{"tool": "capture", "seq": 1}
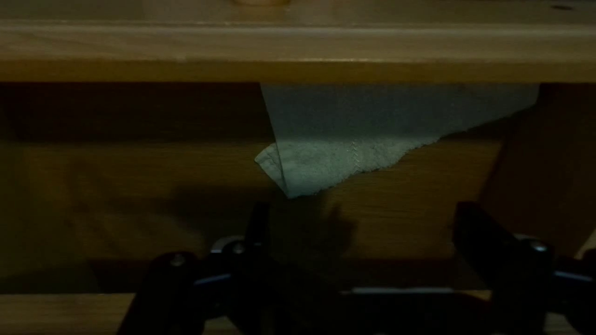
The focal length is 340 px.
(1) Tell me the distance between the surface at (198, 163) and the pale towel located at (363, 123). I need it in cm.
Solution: 17.0 cm or so.
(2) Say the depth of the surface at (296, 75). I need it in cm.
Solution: The camera is 14.9 cm from the surface at (296, 75).
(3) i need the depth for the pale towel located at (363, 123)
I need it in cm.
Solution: 31.2 cm from the camera.
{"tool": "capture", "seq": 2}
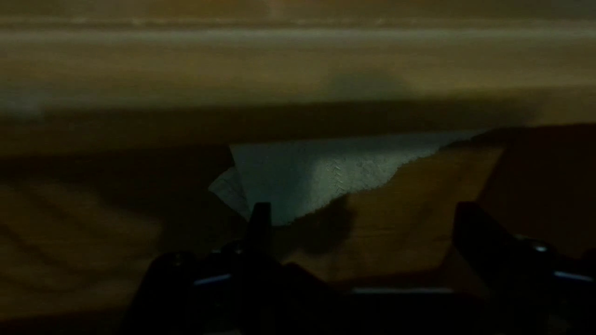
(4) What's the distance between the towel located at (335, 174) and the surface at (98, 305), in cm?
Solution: Looks like 27.6 cm.
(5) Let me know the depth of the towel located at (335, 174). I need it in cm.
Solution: It's 26.6 cm away.
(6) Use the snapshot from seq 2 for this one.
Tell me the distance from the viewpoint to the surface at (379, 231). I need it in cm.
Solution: About 33.8 cm.
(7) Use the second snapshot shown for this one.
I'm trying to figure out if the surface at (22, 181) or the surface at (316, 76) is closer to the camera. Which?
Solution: The surface at (316, 76), I think.
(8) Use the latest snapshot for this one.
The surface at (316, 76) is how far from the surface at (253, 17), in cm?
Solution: The distance is about 2.8 cm.
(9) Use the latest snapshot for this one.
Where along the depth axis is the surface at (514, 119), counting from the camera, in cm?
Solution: I'd say 8.9 cm.
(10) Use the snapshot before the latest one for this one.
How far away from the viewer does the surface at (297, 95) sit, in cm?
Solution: Roughly 29.8 cm.
